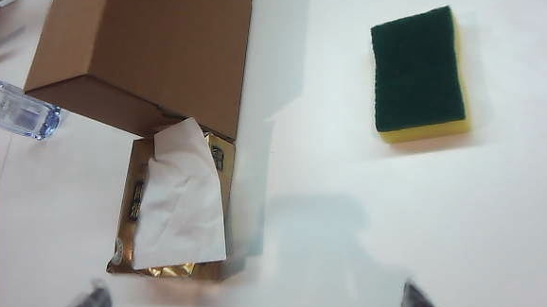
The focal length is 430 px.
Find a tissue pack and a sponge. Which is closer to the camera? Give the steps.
Tissue pack: at (176, 207), depth: about 39.1 cm
Sponge: at (417, 70), depth: about 35.3 cm
Compare the depths: 35.3 < 39.1
Closer to the camera: sponge
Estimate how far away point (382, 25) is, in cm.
38.4
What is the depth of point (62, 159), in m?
0.61
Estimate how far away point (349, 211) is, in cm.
36.9
